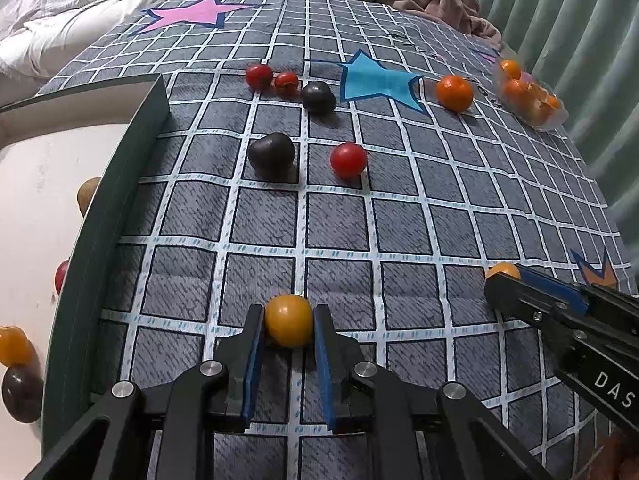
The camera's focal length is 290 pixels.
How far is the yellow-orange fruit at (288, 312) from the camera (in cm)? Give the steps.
Actual span: about 2.2 cm
Edges: (288, 294), (288, 348)
Apparent span = 348 - 294 = 54 px
Depth = focal length * actual span / apparent span = 290 * 2.2 / 54 = 11.8 cm
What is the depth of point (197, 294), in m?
0.130
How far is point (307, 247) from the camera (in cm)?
14.8
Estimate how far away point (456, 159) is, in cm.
19.8
